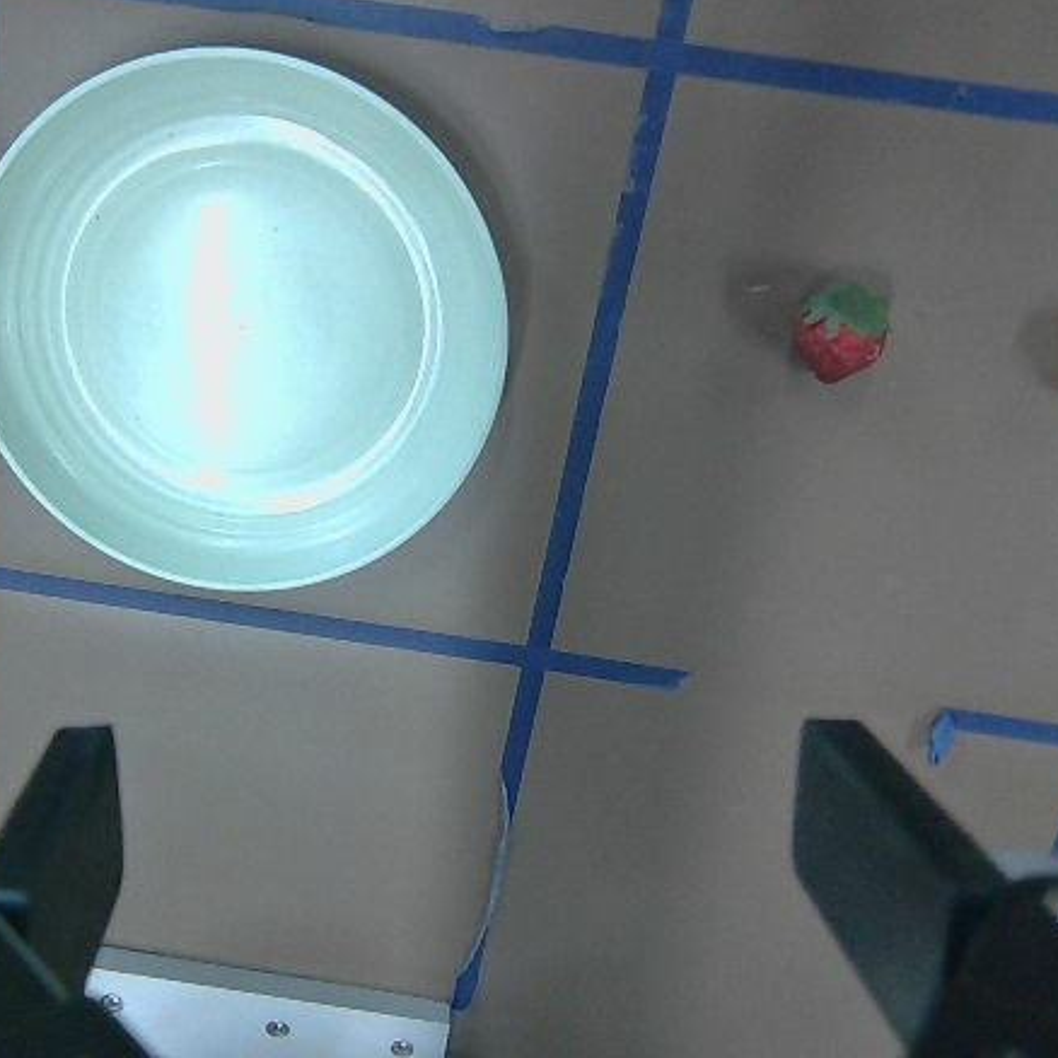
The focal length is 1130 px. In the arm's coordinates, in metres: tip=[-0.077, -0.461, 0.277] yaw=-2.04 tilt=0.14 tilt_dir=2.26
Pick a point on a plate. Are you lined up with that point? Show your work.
Plate: at (235, 291)
Where the gripper would land: (462, 342)
Offset right in the image ≈ -0.082 m
Offset up in the image ≈ 0.018 m
Image right, in the arm's axes = (cos(yaw), sin(yaw)) = (cos(-2.04), sin(-2.04)) = (-0.452, -0.892)
Image up, in the arm's axes = (-sin(yaw), cos(yaw)) = (0.892, -0.452)
Move = offset right × image right + offset up × image up = -0.082 × (-0.452, -0.892) + 0.018 × (0.892, -0.452) = (0.053, 0.065) m
New position = tip + move = (-0.077, -0.461) + (0.053, 0.065) = (-0.024, -0.396) m
Length of the move = √(0.053² + 0.065²) = 0.084 m
Lined up (within 0.02 m)? 0.084 ≥ 0.02, so no
